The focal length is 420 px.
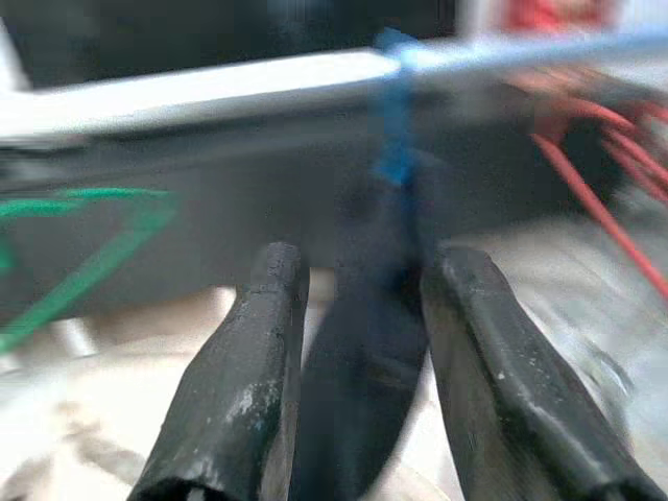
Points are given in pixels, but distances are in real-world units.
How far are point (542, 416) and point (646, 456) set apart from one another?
1.046 meters

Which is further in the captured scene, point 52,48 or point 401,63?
point 52,48

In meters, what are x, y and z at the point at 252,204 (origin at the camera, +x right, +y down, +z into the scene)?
(-0.180, -0.099, 0.867)

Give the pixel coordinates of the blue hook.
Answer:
(394, 115)

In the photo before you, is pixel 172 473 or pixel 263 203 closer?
pixel 172 473

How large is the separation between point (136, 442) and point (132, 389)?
0.481 ft

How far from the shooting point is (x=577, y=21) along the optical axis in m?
1.004

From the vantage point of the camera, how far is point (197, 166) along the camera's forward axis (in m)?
0.803

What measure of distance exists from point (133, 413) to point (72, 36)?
0.827 meters

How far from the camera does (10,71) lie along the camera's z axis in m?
0.848

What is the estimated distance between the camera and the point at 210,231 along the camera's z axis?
87.4 centimetres

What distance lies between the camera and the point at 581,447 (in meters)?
0.062

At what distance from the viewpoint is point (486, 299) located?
73mm

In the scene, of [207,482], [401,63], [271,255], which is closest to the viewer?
[207,482]

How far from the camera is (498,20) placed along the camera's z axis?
3.362 ft

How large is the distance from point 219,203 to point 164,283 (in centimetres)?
22.8

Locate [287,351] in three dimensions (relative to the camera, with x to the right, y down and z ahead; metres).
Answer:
(-0.008, 0.016, 0.065)

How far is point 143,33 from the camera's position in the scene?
0.861 meters
